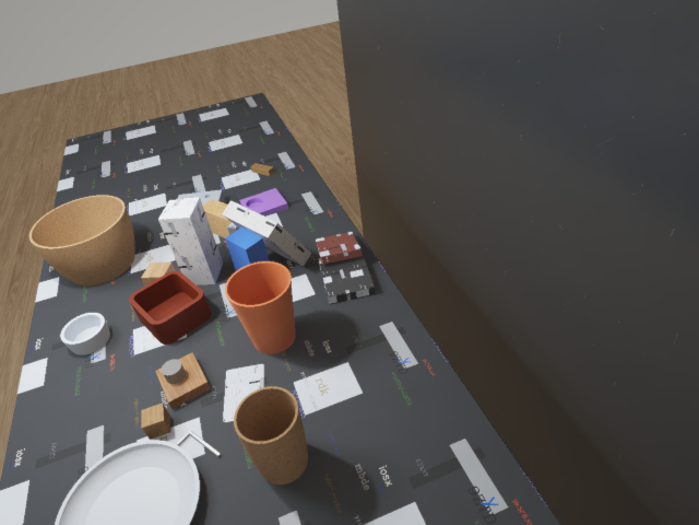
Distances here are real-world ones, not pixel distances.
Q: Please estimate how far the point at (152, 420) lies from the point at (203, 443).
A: 0.073 meters
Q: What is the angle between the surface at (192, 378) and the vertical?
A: 90°
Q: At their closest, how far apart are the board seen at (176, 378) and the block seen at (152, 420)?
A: 0.008 meters
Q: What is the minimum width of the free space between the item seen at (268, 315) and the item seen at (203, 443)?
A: 0.144 meters
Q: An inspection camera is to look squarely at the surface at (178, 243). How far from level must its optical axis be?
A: 0°
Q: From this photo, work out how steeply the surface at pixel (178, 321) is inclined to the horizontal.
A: 89°
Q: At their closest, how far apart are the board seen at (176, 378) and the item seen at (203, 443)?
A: 0.048 meters
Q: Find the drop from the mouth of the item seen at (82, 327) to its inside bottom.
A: 0.025 meters
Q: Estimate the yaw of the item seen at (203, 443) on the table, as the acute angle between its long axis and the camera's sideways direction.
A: 37°
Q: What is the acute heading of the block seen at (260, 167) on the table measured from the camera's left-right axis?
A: 31°
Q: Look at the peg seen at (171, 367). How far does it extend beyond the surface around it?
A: 0.019 meters
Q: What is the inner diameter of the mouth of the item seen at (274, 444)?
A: 0.065 meters
